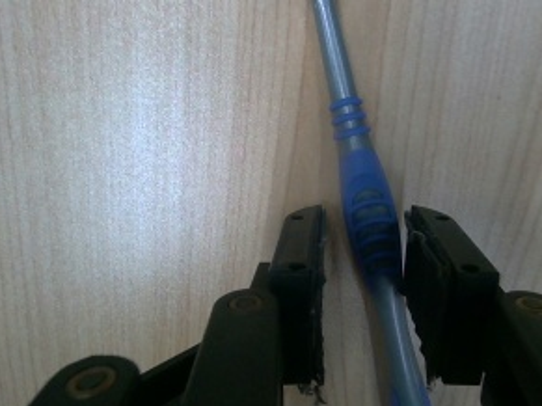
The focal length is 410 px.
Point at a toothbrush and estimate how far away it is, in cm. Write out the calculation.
Position in the image: (367, 203)
Edge pixels: (348, 228), (395, 218)
Size in the image = √((395 - 348)² + (228 - 218)²) = 48 px
Physical size ≈ 1.0 cm
Distance = focal length · physical size / size in the image = 410 · 1.0 / 48 = 8.5 cm
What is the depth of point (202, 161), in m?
0.104
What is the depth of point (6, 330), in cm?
11.3
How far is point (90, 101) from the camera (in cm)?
9.8
